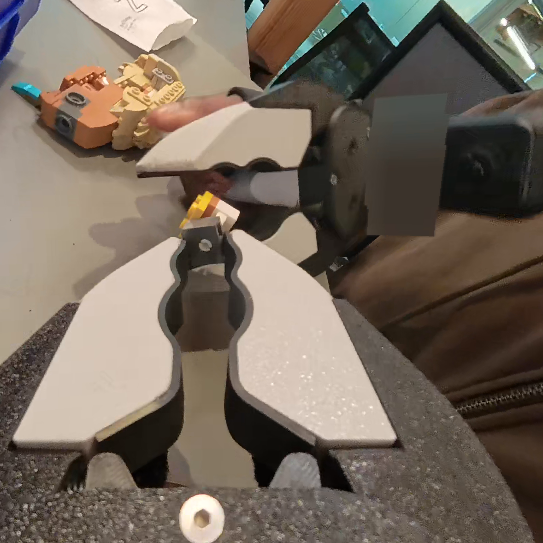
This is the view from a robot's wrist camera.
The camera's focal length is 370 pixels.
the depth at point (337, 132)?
198 millimeters
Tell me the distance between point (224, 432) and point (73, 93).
214 millimeters
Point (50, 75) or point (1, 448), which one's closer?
point (1, 448)
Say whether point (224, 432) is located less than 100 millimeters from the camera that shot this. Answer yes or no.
no
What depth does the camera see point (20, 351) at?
72 millimeters
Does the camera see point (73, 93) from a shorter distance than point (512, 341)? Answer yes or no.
yes
